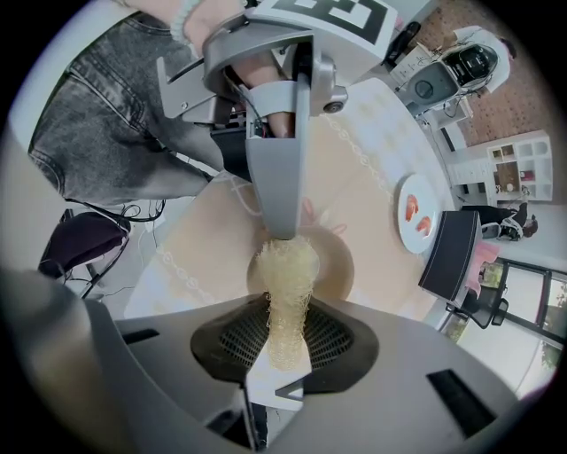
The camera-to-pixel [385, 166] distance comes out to 7 inches.
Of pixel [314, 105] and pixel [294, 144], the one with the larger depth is pixel [314, 105].
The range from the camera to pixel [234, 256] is 7 inches.
